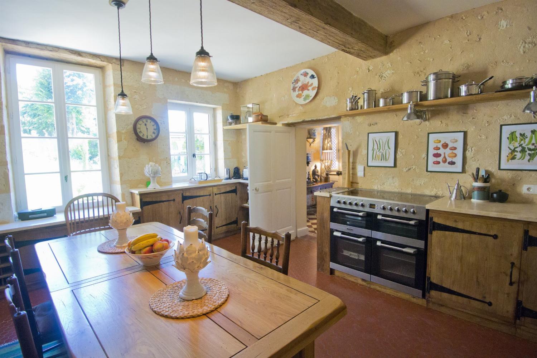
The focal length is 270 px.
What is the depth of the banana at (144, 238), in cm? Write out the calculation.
Edge pixels: (128, 244), (156, 233)
Actual span ≈ 18.7 cm
Apparent span = √((156 - 128)² + (244 - 233)²) = 30 px
Distance = focal length · actual span / apparent span = 270 · 18.7 / 30 = 168.3 cm
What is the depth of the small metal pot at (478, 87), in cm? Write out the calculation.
Edge pixels: (458, 86), (491, 79)
Actual span ≈ 29.6 cm
Apparent span = √((491 - 458)² + (86 - 79)²) = 34 px
Distance = focal length · actual span / apparent span = 270 · 29.6 / 34 = 235.1 cm
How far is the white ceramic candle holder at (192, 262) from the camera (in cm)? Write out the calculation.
Edge pixels: (188, 225), (197, 299)
Actual span ≈ 33.3 cm
Apparent span = √((197 - 188)² + (299 - 225)²) = 75 px
Distance = focal length · actual span / apparent span = 270 · 33.3 / 75 = 119.9 cm
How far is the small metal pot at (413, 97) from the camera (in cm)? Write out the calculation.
Edge pixels: (401, 97), (423, 96)
Actual span ≈ 21.7 cm
Apparent span = √((423 - 401)² + (97 - 96)²) = 22 px
Distance = focal length · actual span / apparent span = 270 · 21.7 / 22 = 266.3 cm
